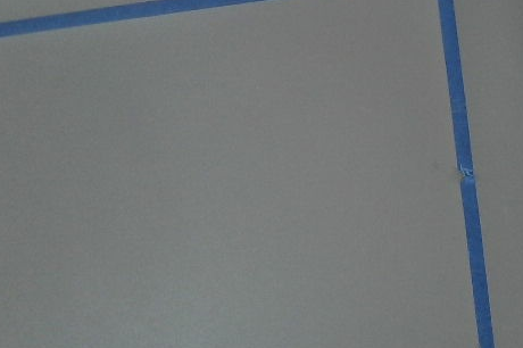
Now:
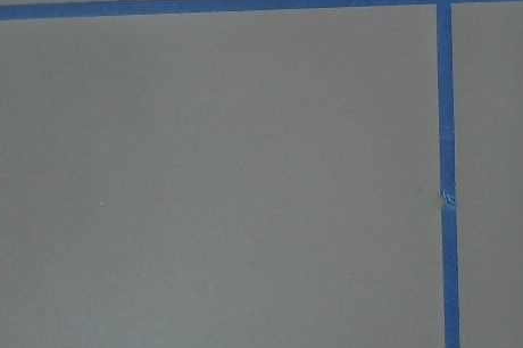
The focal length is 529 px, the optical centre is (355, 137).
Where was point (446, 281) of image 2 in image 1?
[471, 255]
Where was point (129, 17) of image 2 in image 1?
[129, 22]
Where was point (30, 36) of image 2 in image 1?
[33, 51]
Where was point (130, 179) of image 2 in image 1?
[147, 182]
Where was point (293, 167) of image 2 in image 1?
[308, 156]
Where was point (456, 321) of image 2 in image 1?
[485, 293]
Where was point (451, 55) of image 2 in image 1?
[455, 27]
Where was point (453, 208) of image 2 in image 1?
[471, 181]
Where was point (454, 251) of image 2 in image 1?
[476, 224]
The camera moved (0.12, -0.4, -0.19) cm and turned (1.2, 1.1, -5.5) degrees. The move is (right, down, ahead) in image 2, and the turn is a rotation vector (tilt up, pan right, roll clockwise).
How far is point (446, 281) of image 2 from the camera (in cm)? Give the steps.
In image 1: (471, 255)
Lens distortion: small
With the camera's turn undone = (471, 255) rotated by (-1.2, -1.1, 5.5) degrees = (449, 276)
Disparity in y = 276 - 281 = -5 px, too small to triangulate
Depth by eye ≈ 35.0 cm
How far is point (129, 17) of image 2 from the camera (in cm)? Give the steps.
In image 1: (129, 22)
Lens distortion: small
With the camera's turn undone = (129, 22) rotated by (-1.2, -1.1, 5.5) degrees = (130, 11)
Disparity in y = 11 - 17 = -6 px, too small to triangulate
Depth by eye ≈ 35.2 cm
